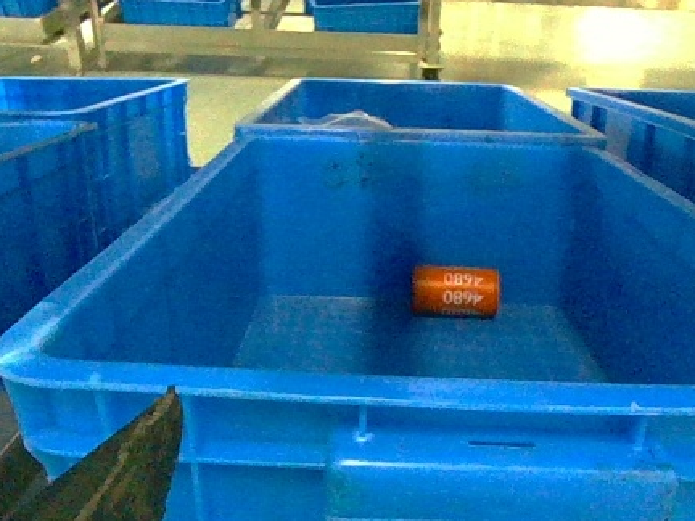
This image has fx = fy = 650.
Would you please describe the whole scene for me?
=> A large blue plastic bin fills most of the view, with a single orange cylinder marked 4680 lying inside it. More blue bins stand to the left, to the right and behind it, and a metal frame with further blue containers is in the background. A dark, finger-like part shows at the lower left edge.
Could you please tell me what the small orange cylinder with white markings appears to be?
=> It appears to be a cylindrical battery cell, as it is labelled 4680.
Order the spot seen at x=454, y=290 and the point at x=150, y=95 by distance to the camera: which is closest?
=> spot seen at x=454, y=290
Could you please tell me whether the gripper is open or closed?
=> I can't tell, because only one dark, finger-like part is visible at the lower left edge.
